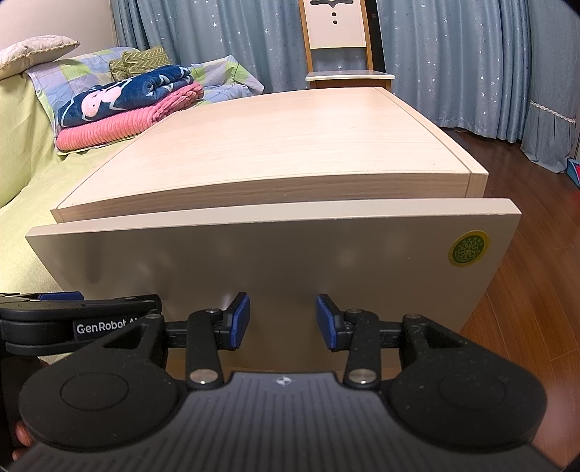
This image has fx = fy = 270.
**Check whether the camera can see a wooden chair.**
yes

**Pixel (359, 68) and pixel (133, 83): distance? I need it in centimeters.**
Best guess: 125.2 centimetres.

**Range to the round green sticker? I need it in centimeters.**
11.0 centimetres or so.

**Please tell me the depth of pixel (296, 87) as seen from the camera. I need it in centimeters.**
Roughly 147.3 centimetres.

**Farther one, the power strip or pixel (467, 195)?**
I can't see the power strip here.

